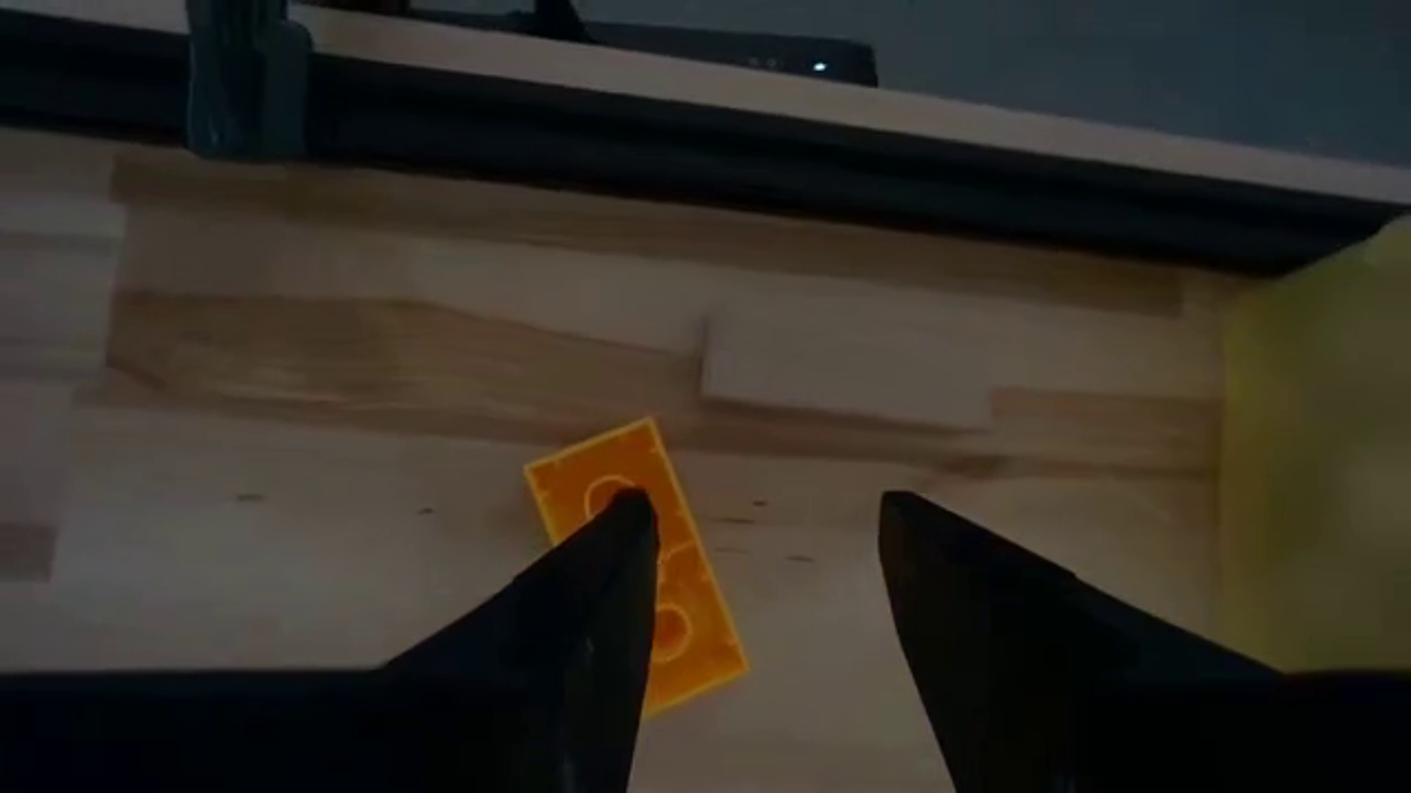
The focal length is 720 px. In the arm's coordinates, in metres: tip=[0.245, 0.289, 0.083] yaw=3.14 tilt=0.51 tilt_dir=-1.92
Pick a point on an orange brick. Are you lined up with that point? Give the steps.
Orange brick: at (697, 613)
Where the gripper would land: (692, 514)
Gap right in the image ≈ -0.002 m
Gap up in the image ≈ -0.022 m
Image right, in the arm's axes = (cos(yaw), sin(yaw)) = (cos(3.14), sin(3.14)) = (-1.000, 0.002)
Image up, in the arm's axes = (-sin(yaw), cos(yaw)) = (-0.002, -1.000)
Move = gap right × image right + gap up × image up = -0.002 × (-1.000, 0.002) + (-0.022) × (-0.002, -1.000) = (0.002, 0.022) m
Target = tip + move = (0.245, 0.289) + (0.002, 0.022) = (0.247, 0.311) m
Distance to move = √(0.002² + 0.022²) = 0.022 m
Lined up (within 0.02 m)? 0.022 ≥ 0.02, so no
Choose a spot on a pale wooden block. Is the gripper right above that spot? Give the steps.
Pale wooden block: at (845, 373)
Where the gripper would land: (692, 514)
Gap right in the image ≈ 0.038 m
Gap up in the image ≈ 0.037 m
Image right, in the arm's axes = (cos(yaw), sin(yaw)) = (cos(3.14), sin(3.14)) = (-1.000, 0.002)
Image up, in the arm's axes = (-sin(yaw), cos(yaw)) = (-0.002, -1.000)
Move = gap right × image right + gap up × image up = 0.038 × (-1.000, 0.002) + 0.037 × (-0.002, -1.000) = (-0.038, -0.037) m
Target = tip + move = (0.245, 0.289) + (-0.038, -0.037) = (0.207, 0.252) m
Distance to move = √((-0.038)² + (-0.037)²) = 0.053 m
Lined up (within 0.02 m)? 0.053 ≥ 0.02, so no
